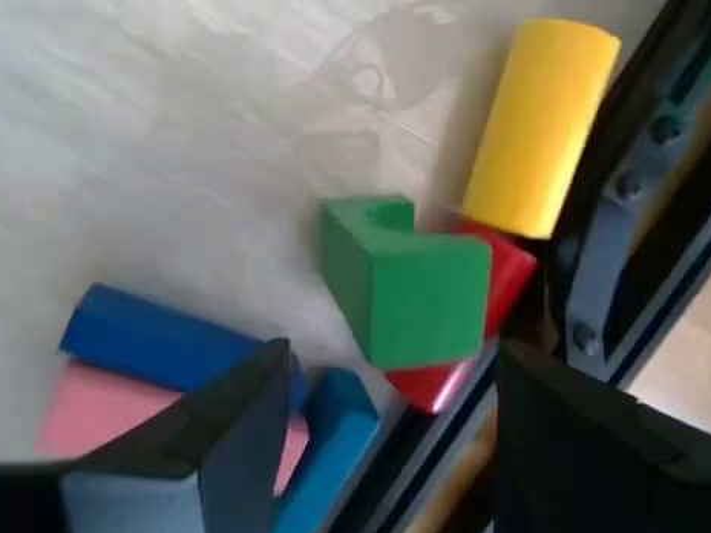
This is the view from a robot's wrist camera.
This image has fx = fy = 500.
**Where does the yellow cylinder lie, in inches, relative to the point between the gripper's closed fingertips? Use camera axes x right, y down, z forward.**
(2.1, -3.4, 1.5)

